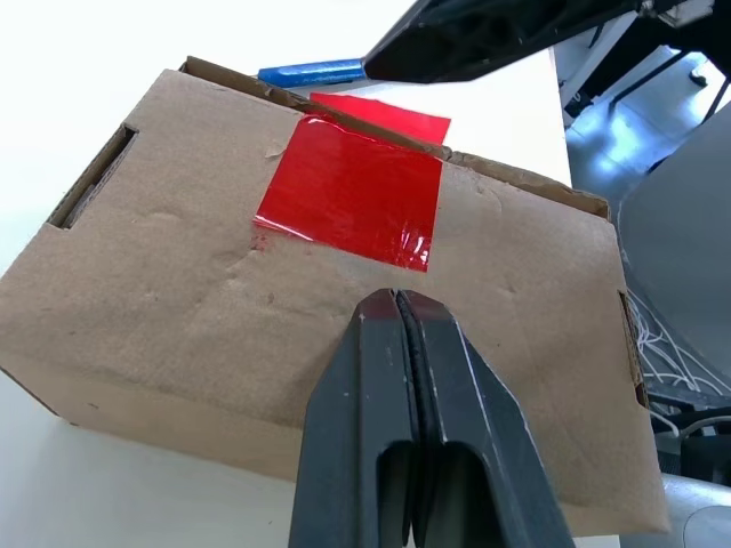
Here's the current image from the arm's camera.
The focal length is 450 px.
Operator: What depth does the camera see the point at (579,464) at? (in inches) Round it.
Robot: 4 inches.
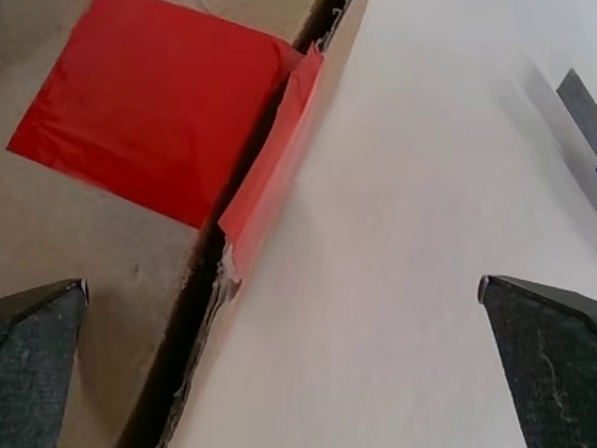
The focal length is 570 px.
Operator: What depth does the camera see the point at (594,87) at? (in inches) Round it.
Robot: 7 inches.
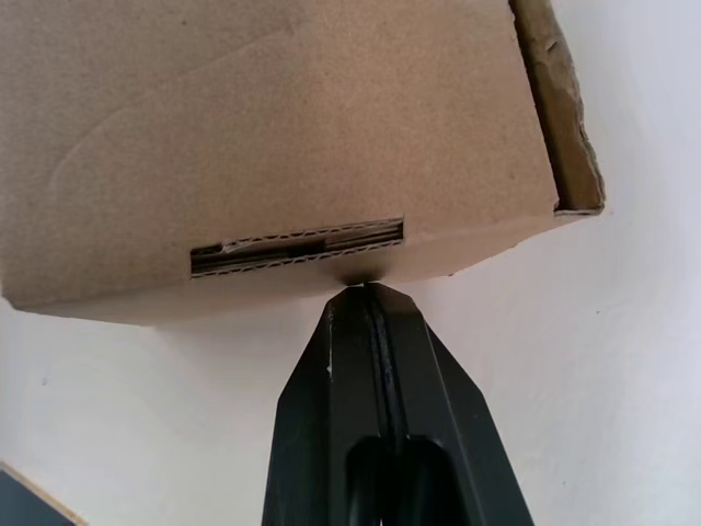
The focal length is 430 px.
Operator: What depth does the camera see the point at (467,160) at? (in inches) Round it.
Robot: 3 inches.
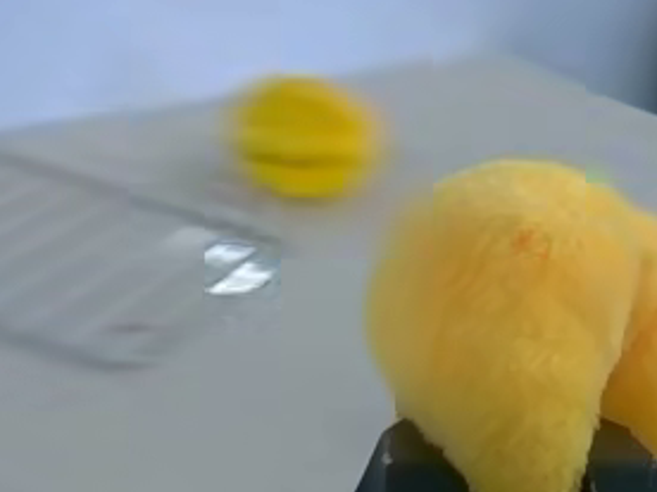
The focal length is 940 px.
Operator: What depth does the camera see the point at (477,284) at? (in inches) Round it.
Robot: 3 inches.
